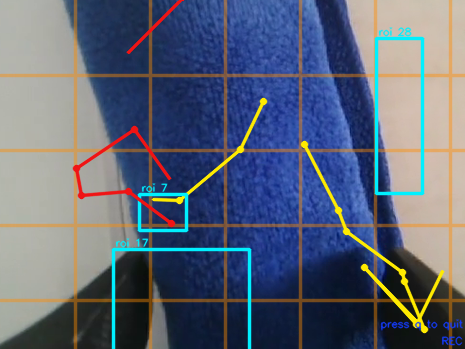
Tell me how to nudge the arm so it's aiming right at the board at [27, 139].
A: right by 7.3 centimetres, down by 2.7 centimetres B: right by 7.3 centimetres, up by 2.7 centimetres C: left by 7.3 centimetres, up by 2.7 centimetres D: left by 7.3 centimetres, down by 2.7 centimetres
C
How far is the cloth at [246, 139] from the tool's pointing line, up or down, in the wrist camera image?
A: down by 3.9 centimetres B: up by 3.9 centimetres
B
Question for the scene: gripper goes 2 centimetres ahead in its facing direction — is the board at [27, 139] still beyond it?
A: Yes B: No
A
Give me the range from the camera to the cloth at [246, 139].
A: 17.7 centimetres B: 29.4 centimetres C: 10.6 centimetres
C
